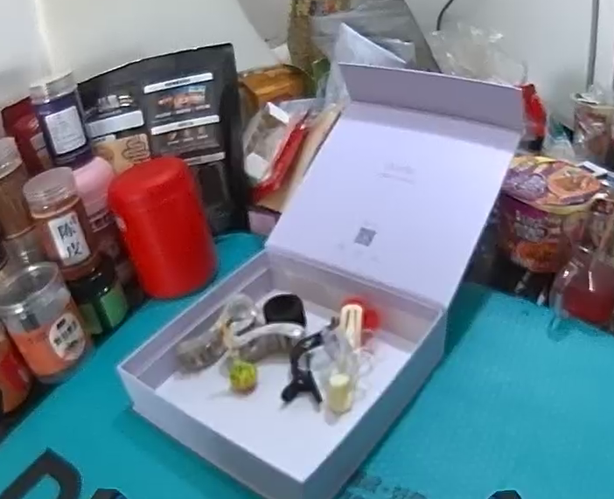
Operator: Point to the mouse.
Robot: I don't see any mouse in this image.
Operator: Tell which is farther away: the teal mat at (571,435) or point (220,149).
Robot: point (220,149)
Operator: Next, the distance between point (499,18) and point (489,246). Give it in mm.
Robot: ~617 mm
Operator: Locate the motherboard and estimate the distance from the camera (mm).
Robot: No motherboard in view, so I can't say.
